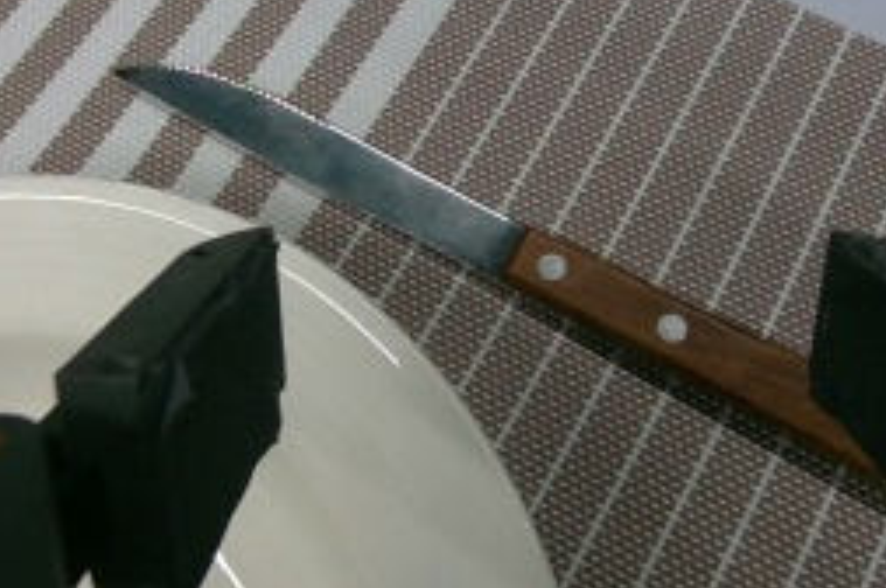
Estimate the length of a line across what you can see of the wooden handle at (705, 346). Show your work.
Physical size ≈ 1.3 cm
Edges: (689, 377), (719, 321)
Size in pixels = √((719 - 689)² + (377 - 321)²) = 64 px
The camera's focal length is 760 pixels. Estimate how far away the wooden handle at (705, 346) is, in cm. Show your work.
Depth = focal length × physical size / size in pixels = 760 × 1.3 / 64 = 15.4 cm
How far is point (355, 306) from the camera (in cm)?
13.5
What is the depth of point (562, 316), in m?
0.164
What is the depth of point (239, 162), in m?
0.182
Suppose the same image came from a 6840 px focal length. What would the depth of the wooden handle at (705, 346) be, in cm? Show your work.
Depth = focal length × physical size / size in pixels = 6840 × 1.3 / 64 = 138.9 cm
